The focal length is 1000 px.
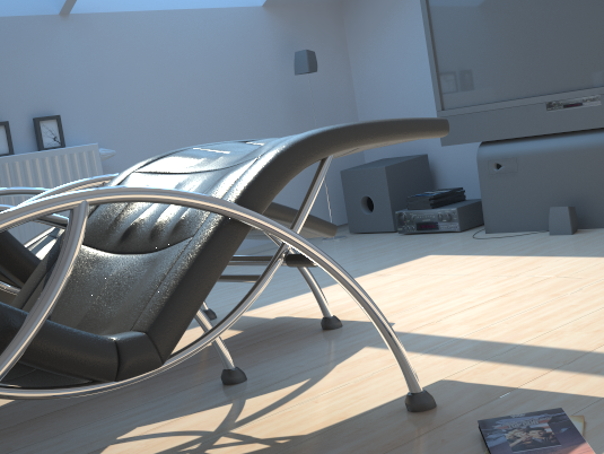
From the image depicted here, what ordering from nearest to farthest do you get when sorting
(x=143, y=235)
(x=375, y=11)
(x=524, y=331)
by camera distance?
(x=143, y=235) < (x=524, y=331) < (x=375, y=11)

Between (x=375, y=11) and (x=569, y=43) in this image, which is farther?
(x=375, y=11)

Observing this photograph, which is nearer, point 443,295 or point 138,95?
point 443,295

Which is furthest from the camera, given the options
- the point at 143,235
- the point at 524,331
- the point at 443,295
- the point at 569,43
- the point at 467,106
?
the point at 467,106

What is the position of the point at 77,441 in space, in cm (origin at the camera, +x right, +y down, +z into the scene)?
(-59, 56, 269)

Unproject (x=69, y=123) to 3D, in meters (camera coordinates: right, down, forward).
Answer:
(-1.23, -0.55, 5.38)

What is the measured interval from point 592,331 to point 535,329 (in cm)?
20

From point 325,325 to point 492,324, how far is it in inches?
24.9

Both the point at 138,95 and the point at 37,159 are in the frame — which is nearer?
the point at 37,159

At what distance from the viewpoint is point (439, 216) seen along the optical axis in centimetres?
565

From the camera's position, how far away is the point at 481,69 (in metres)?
5.26

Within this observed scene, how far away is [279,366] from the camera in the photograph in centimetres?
314

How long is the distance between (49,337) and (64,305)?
530 mm

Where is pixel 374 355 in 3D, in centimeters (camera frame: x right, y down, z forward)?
(22, 39, 308)

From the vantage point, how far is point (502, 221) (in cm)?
528

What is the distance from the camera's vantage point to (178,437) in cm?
257

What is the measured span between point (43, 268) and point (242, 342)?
115 centimetres

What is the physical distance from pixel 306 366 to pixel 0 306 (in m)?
1.39

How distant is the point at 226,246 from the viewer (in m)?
2.13

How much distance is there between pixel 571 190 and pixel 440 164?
1417mm

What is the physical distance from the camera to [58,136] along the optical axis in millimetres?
5287

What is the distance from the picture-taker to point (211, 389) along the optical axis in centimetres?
300

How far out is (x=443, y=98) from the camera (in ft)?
17.9
